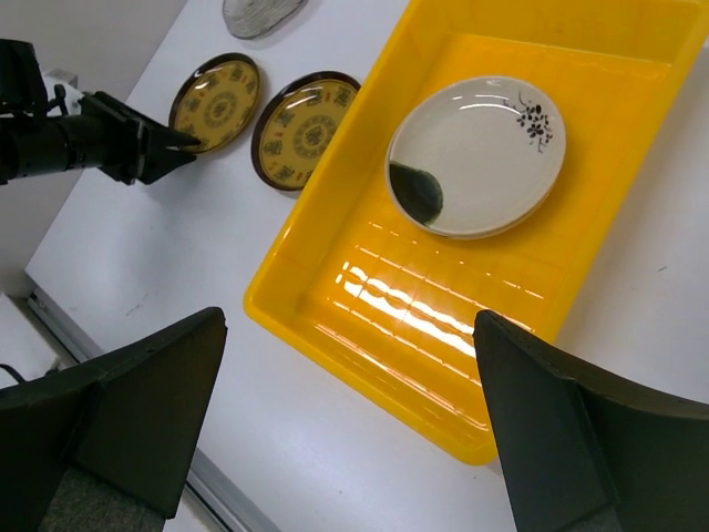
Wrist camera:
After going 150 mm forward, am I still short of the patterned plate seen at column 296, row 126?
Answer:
yes
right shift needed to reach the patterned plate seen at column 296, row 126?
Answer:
no
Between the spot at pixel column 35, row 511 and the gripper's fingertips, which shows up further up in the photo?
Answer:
the gripper's fingertips
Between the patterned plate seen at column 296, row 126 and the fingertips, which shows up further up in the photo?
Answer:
the patterned plate seen at column 296, row 126
